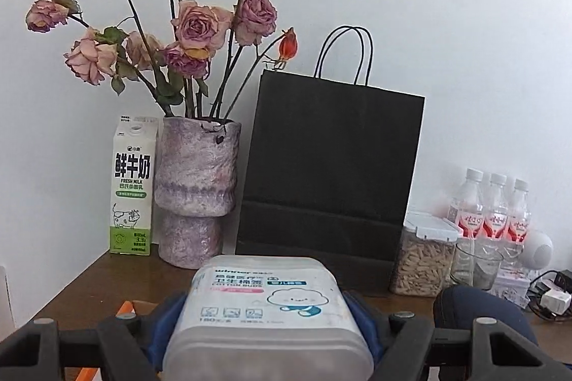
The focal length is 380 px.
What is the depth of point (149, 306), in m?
0.364
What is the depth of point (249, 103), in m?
0.648
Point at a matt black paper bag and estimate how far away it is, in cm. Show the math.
Position in the image: (332, 150)
Edges: (247, 168), (407, 196)
Size in the image = sqrt((407 - 247)^2 + (196 - 168)^2) = 162 px
Actual size: about 25.4 cm
Distance = focal length * actual size / size in the image = 380 * 25.4 / 162 = 59.6 cm
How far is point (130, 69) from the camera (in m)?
0.508
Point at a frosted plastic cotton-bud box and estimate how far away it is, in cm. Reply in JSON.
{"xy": [264, 329], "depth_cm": 10.0}
